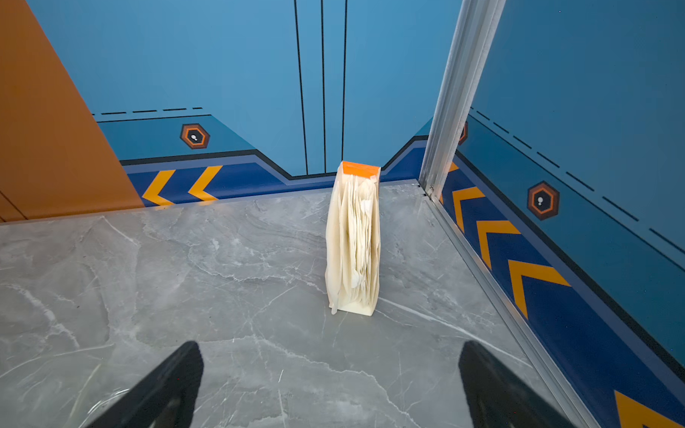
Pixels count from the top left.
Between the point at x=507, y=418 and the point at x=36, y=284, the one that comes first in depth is the point at x=507, y=418.
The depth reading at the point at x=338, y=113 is 45.8 centimetres.
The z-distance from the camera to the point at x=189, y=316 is 32.0 centimetres.
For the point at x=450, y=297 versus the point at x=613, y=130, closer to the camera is the point at x=613, y=130.
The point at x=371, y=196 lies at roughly 30.4 centimetres from the camera.
